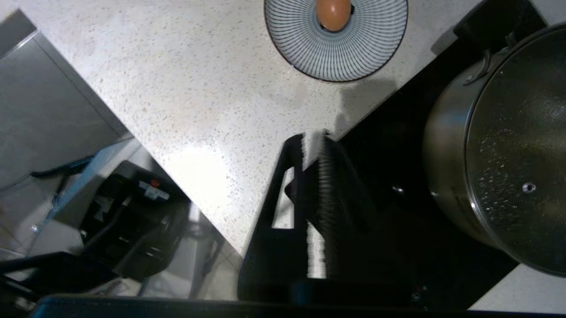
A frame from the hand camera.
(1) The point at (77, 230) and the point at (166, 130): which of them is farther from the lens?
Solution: The point at (77, 230).
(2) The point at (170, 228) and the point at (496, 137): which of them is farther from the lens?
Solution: The point at (170, 228).
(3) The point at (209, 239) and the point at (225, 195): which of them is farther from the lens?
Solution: The point at (209, 239).
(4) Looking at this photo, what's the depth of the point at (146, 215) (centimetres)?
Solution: Approximately 96.8 cm.
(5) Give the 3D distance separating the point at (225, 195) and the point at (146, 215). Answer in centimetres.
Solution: Approximately 71.5 cm.
